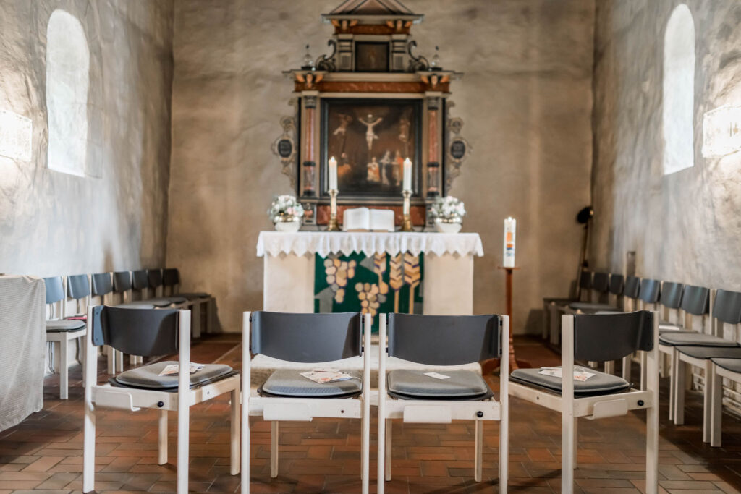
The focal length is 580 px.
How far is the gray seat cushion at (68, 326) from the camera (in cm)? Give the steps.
Opposite edges: (46, 326), (85, 324)
Physical size ≈ 30.6 cm
Size in the image = √((85 − 46)² + (326 − 324)²) = 39 px
Depth = focal length × physical size ÷ size in the image = 580 × 30.6 ÷ 39 = 455.1 cm
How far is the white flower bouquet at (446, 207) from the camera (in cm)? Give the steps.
Opposite edges: (430, 209), (465, 209)
Physical size ≈ 35.4 cm
Size in the image = 465 − 430 = 35 px
Depth = focal length × physical size ÷ size in the image = 580 × 35.4 ÷ 35 = 586.6 cm
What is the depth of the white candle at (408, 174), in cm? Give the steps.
Opposite edges: (407, 157), (407, 191)
Physical size ≈ 33.3 cm
Size in the image = 191 − 157 = 34 px
Depth = focal length × physical size ÷ size in the image = 580 × 33.3 ÷ 34 = 568.1 cm
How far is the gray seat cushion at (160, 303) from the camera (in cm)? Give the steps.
Opposite edges: (141, 302), (173, 302)
Physical size ≈ 34.2 cm
Size in the image = 173 − 141 = 32 px
Depth = focal length × physical size ÷ size in the image = 580 × 34.2 ÷ 32 = 619.9 cm
